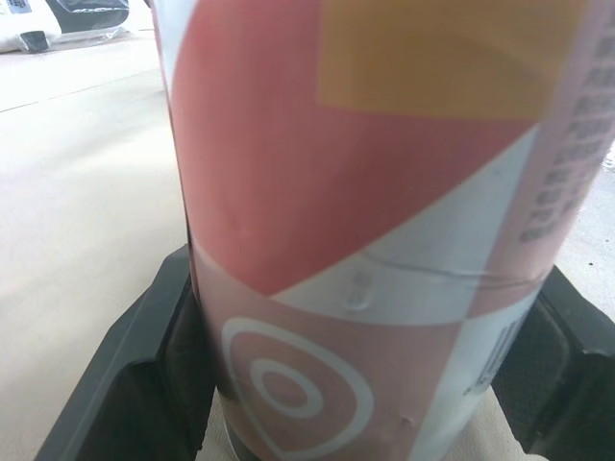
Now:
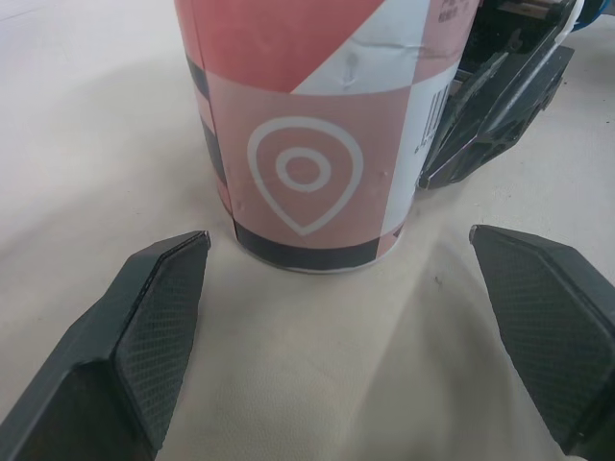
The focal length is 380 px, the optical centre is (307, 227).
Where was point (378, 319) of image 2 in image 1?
out of view
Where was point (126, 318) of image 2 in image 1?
on the gripper
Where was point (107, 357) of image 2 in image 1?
on the gripper
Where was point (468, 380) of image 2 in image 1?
out of view
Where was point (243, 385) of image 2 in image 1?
out of view
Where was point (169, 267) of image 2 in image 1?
on the gripper
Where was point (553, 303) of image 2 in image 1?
on the gripper
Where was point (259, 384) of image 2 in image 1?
out of view
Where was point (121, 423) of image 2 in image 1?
on the gripper
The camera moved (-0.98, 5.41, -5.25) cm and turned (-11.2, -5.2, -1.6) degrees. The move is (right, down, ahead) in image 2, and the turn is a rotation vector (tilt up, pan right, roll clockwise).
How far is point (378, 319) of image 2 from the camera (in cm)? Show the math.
In image 1: out of view, so can't triangulate
Estimated depth ≈ 10.0 cm
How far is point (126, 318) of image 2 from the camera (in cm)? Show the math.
In image 1: it moves with the camera, so can't triangulate
Estimated depth ≈ 6.1 cm
